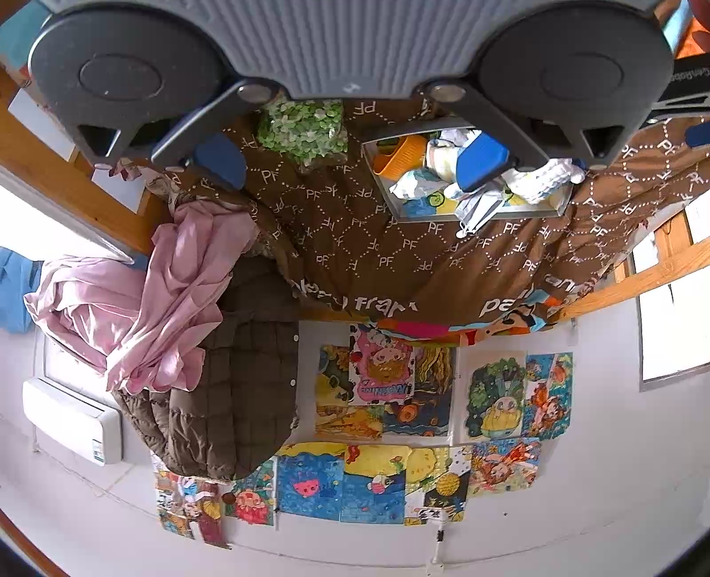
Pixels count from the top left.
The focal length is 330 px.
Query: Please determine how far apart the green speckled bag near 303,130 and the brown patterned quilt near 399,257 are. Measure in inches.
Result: 16.8 in
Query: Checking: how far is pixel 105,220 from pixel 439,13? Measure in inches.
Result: 21.5 in
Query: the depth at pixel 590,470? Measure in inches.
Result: 39.5 in
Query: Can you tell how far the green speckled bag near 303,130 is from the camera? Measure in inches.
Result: 16.6 in
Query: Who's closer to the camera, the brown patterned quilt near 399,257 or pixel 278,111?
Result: pixel 278,111
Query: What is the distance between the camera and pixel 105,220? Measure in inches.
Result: 16.1 in
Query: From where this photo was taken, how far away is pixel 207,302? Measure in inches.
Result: 23.9 in
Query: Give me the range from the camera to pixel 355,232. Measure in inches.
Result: 29.3 in
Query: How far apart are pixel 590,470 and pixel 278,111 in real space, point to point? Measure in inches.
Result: 70.2 in
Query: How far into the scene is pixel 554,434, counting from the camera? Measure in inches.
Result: 42.7 in
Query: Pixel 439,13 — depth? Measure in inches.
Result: 1.4 in
